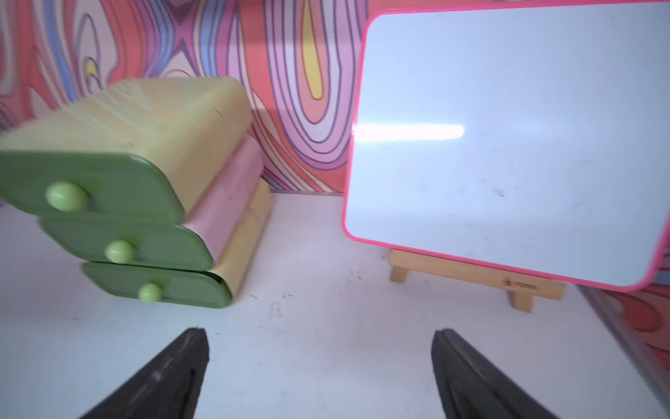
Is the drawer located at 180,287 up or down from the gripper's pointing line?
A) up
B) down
B)
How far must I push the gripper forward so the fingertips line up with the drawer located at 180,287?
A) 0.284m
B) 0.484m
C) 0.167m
C)
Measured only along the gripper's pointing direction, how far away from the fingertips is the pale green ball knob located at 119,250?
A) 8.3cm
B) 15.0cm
B)
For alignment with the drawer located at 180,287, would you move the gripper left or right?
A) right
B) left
B)
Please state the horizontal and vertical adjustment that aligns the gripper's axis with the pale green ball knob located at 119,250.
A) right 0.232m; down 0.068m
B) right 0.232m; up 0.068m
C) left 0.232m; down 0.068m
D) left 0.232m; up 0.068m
C)
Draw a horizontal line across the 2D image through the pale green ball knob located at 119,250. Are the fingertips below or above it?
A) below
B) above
A)
